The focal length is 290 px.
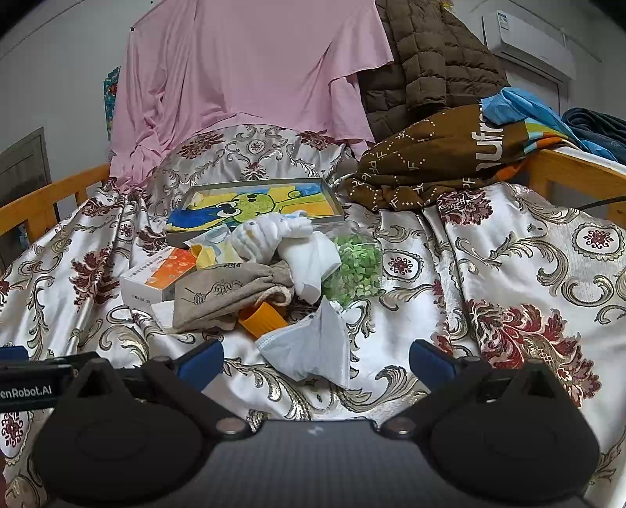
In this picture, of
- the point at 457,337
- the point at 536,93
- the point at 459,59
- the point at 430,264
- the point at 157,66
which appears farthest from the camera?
the point at 536,93

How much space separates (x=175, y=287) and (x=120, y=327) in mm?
87

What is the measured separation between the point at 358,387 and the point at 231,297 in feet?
0.508

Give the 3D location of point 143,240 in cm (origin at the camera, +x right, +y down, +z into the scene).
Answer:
(-34.2, -6.2, 49.8)

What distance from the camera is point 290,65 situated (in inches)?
39.02

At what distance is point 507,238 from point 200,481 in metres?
0.425

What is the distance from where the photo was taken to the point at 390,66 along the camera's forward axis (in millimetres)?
752

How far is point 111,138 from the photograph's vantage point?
3.124 ft

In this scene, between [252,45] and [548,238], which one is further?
[252,45]

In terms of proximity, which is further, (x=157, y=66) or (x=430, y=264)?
(x=157, y=66)

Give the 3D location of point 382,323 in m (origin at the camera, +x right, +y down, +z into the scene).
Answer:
(0.072, 0.056, 0.309)

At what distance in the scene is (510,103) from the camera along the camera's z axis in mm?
431

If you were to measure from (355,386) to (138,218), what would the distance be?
58.0 cm

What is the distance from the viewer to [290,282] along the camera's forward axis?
0.308 metres

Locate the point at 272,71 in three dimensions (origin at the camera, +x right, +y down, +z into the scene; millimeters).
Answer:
(-185, -838, 992)

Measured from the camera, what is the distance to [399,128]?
0.807 meters

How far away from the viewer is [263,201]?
0.681 metres

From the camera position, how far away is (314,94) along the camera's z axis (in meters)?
1.046

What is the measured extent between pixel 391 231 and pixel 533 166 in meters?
0.321

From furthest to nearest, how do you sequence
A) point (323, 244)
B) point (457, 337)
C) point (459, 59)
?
point (459, 59) > point (323, 244) > point (457, 337)

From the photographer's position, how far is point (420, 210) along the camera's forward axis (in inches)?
21.39

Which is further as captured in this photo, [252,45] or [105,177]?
[252,45]

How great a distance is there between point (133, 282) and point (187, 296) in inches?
3.63
